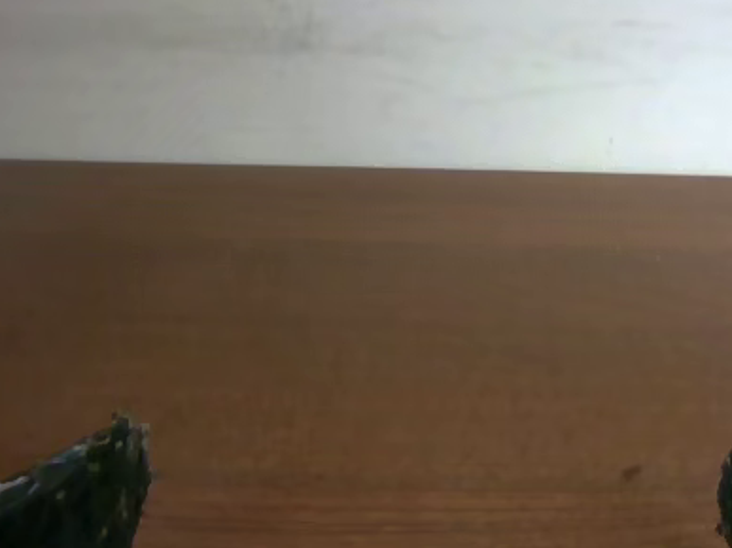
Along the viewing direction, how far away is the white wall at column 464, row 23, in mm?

The white wall at column 464, row 23 sits about 545 millimeters away.

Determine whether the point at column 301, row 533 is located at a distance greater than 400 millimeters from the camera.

Nope

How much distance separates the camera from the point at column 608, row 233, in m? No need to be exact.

It's roughly 0.50 meters from the lens.

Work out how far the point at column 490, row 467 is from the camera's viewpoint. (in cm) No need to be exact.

About 31 centimeters from the camera.

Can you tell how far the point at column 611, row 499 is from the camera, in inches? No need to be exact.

Roughly 11 inches.

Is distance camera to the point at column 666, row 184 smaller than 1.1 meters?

Yep

